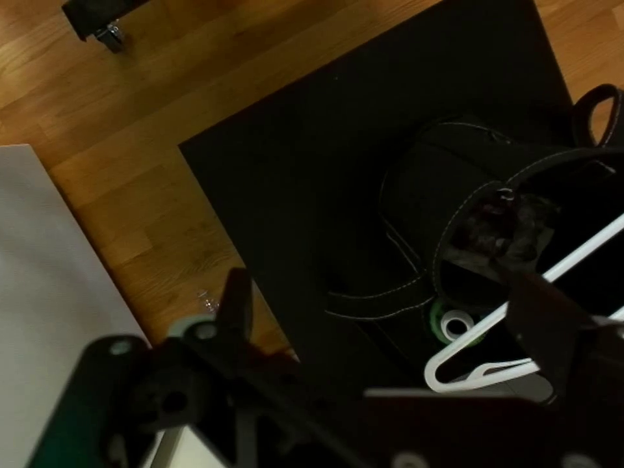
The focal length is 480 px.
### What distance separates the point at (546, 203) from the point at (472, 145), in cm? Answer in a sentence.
A straight line from the point at (546, 203) to the point at (472, 145) would be 27.7 cm long.

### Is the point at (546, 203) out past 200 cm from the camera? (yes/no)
No

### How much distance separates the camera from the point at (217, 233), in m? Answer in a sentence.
From where the picture was taken, the point at (217, 233) is about 1.192 m away.

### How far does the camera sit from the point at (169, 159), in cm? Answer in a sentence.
Looking through the camera, the point at (169, 159) is about 114.1 cm away.

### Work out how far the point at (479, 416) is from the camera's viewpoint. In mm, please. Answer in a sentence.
Relative to the camera, the point at (479, 416) sits at a depth of 92 mm.

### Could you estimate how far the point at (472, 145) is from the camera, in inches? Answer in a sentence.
The estimated depth of the point at (472, 145) from the camera is 19.6 in.

